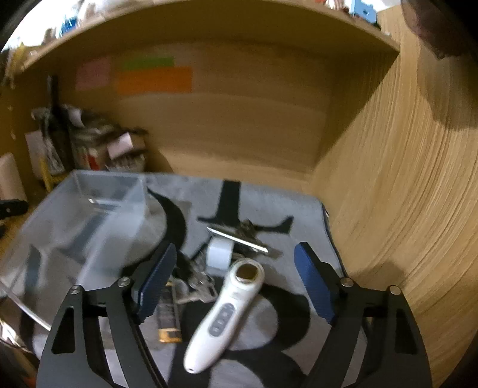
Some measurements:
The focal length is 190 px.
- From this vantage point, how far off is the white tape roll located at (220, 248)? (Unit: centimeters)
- 23.0 centimeters
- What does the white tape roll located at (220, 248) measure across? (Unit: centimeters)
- 3.3 centimeters
